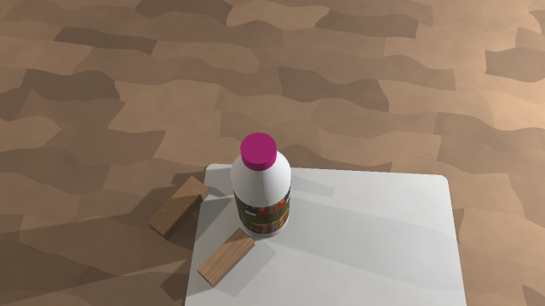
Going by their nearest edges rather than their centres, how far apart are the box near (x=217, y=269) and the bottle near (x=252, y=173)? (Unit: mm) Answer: 5
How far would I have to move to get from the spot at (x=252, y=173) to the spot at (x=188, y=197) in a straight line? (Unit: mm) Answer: 138
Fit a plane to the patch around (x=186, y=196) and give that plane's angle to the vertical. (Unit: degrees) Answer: 90
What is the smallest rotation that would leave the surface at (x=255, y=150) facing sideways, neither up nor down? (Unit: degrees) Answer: 90
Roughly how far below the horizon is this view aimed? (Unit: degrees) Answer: 61
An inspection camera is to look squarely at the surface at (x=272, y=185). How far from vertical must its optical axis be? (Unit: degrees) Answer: 64
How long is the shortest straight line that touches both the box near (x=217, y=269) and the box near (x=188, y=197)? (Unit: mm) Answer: 52
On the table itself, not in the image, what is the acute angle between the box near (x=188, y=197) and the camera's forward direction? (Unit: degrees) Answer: 38
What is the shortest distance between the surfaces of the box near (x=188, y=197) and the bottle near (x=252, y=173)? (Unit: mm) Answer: 41
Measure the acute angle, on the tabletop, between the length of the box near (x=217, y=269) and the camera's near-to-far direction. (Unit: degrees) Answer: 44
